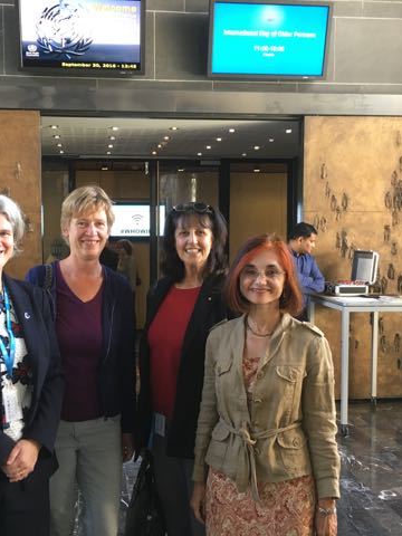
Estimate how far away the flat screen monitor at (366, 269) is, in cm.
550.0
